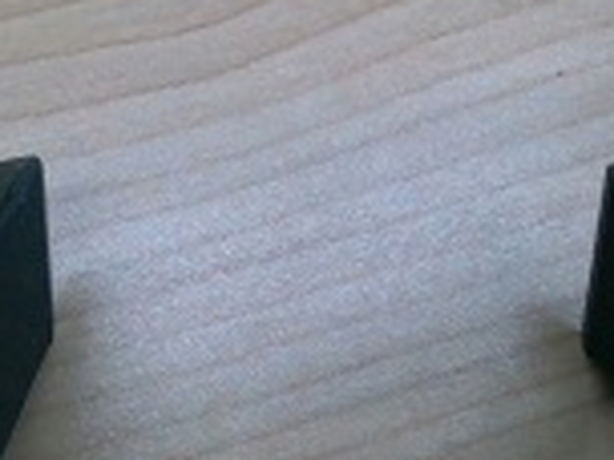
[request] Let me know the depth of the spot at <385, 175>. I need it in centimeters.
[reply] 12.0 centimeters
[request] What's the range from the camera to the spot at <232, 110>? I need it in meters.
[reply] 0.123 meters
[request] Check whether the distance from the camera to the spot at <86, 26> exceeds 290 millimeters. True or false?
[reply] false
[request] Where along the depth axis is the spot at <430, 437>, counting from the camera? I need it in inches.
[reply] 4.2 inches
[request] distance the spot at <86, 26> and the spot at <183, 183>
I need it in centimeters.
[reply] 3.0 centimeters
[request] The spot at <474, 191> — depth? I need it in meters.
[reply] 0.120 meters
